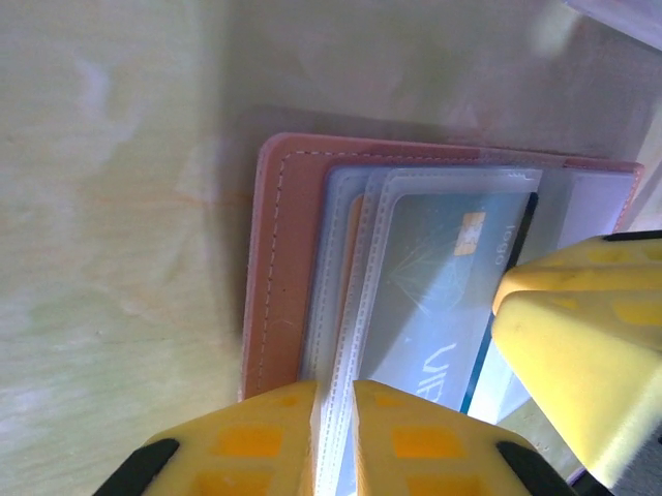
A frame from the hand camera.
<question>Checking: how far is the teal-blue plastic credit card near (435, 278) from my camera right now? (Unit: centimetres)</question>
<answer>Approx. 9.6cm</answer>
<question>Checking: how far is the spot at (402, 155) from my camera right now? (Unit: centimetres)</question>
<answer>Approx. 8.6cm</answer>
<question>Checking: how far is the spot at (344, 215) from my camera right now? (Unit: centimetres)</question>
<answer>Approx. 7.6cm</answer>
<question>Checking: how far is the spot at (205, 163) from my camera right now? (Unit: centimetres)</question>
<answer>Approx. 6.8cm</answer>
